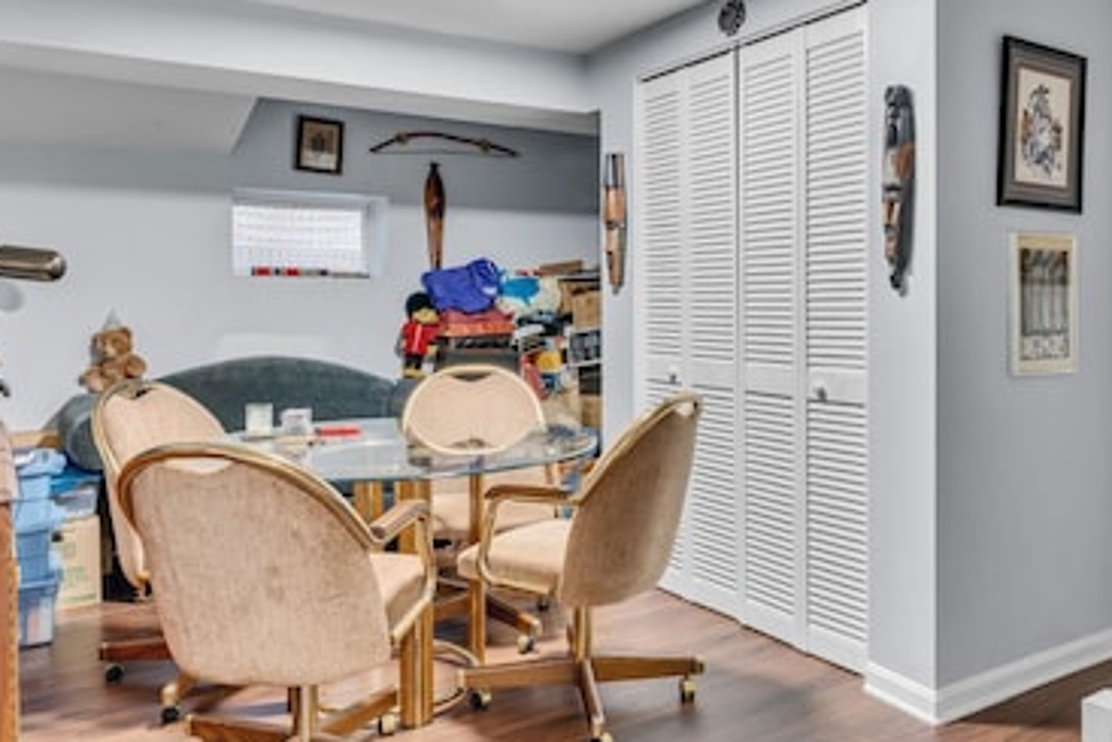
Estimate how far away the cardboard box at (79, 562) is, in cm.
382.8
